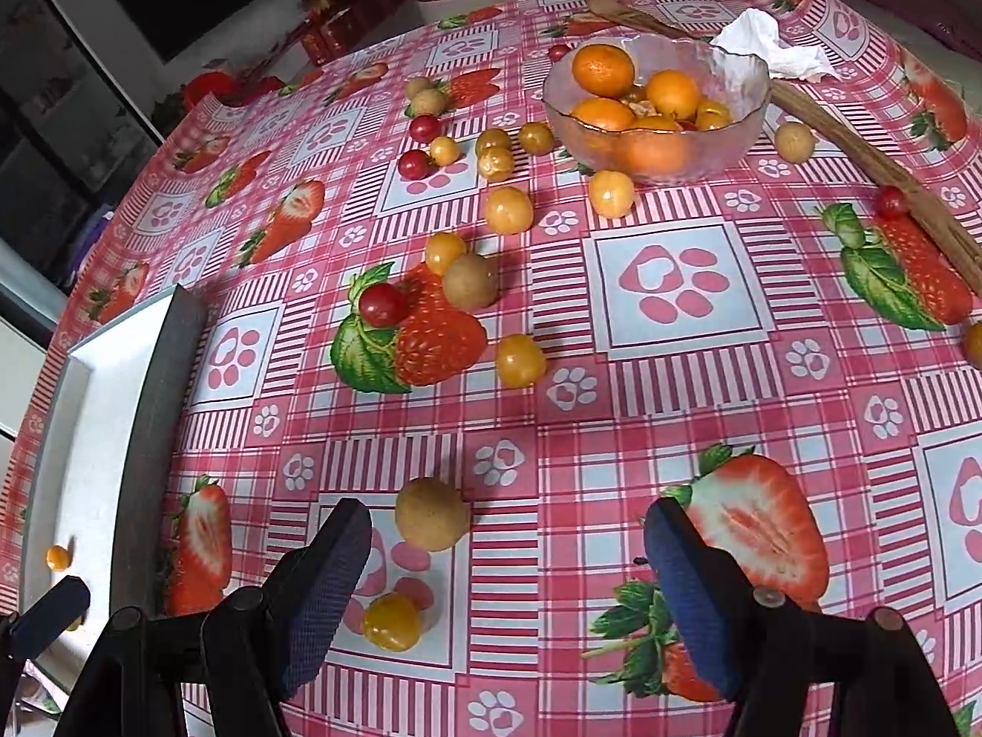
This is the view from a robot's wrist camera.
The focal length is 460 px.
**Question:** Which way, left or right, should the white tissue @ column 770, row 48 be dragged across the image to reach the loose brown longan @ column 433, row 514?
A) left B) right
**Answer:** A

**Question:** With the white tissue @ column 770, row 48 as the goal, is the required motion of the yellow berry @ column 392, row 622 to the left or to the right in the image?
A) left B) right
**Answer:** B

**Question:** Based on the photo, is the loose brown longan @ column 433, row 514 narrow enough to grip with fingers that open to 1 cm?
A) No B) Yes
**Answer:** A

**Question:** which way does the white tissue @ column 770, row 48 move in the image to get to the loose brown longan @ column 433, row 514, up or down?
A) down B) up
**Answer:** A

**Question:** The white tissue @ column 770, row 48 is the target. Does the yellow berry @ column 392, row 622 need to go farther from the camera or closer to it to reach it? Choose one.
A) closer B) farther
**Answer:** B

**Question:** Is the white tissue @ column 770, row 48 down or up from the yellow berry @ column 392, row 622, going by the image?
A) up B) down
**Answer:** A

